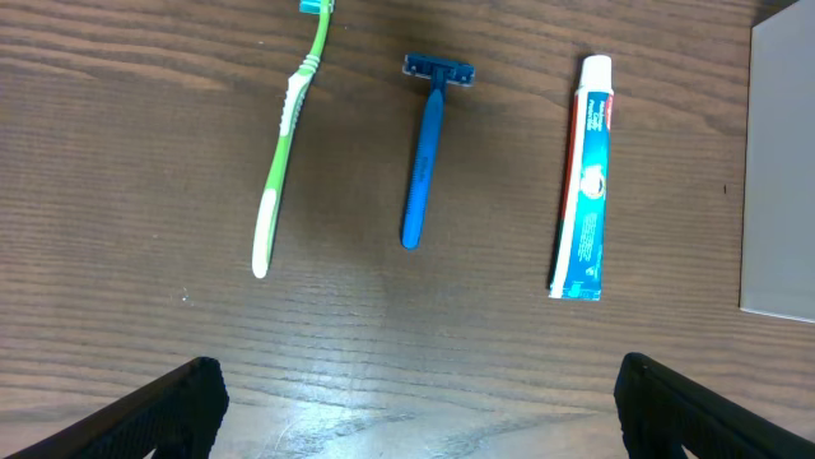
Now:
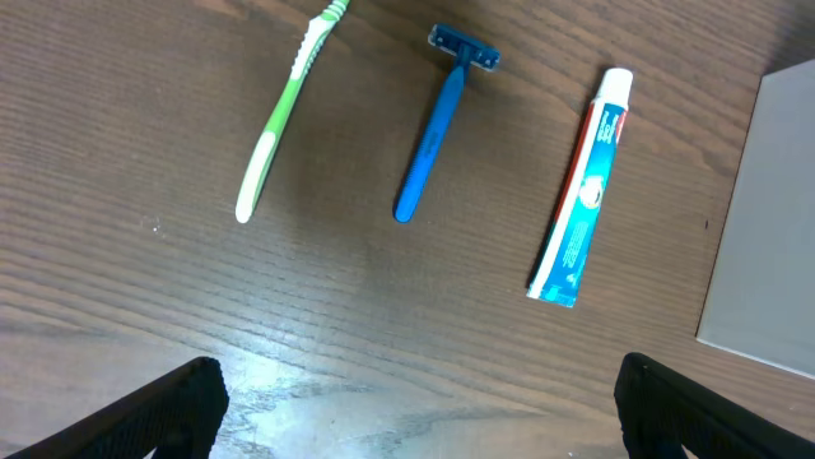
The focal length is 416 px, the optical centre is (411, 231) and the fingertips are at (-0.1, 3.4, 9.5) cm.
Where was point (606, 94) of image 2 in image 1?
[588, 83]
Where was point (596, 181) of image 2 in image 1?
[595, 170]
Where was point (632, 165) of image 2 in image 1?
[631, 145]
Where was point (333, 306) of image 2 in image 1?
[360, 341]
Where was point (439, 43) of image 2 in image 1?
[414, 71]
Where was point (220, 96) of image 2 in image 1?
[221, 165]
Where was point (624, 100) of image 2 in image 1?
[607, 84]
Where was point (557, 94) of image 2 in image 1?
[539, 93]
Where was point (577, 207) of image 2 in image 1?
[581, 199]
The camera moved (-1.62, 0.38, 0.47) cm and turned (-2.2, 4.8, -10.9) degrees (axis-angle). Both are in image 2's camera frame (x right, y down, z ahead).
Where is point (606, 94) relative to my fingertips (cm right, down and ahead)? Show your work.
Same point in image 1: (588, 83)
Lens distortion: small
Corrected for the turn = (588, 83) rotated by (2.2, -4.8, 10.9) degrees = (576, 103)
Disparity in x = 576 - 606 = -30 px
Pixels from centre = 576 - 411 = 165 px
Depth = (focal length * move right - pixels from centre * move ahead) / disparity = (416 * (-1.62) - 165 * 0.47) / (-30) = (-673.92 - 77.55) / (-30) = -751.47 / (-30) = 25.0 cm
Right of the camera = (x - centre x) * depth / focal length = (606 - 411) * 25.0 / 416 = 11.7 cm
Down from the camera = (y - centre y) * depth / focal length = (94 - 231) * 25.0 / 416 = -8.2 cm
From the fingertips = (right, down, depth) - fingertips = (11.7, -8.2, 25.0) - (-0.1, 3.4, 9.5) = (11.8, -11.6, 15.5) cm
Is that point where the fingertips would close? no
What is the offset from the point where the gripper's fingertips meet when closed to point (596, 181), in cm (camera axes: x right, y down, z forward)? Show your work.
Same point in image 1: (595, 170)
Lens distortion: small
Corrected for the turn = (595, 170) rotated by (2.2, -4.8, 10.9) degrees = (565, 188)
Disparity in x = 565 - 596 = -31 px
Pixels from centre = 565 - 411 = 154 px
Depth = (focal length * move right - pixels from centre * move ahead) / disparity = (416 * (-1.62) - 154 * 0.47) / (-31) = (-673.92 - 72.38) / (-31) = -746.3 / (-31) = 24.1 cm
Right of the camera = (x - centre x) * depth / focal length = (596 - 411) * 24.1 / 416 = 10.7 cm
Down from the camera = (y - centre y) * depth / focal length = (181 - 231) * 24.1 / 416 = -2.9 cm
From the fingertips = (right, down, depth) - fingertips = (10.7, -2.9, 24.1) - (-0.1, 3.4, 9.5) = (10.8, -6.3, 14.6) cm
Is that point where the fingertips would close? no
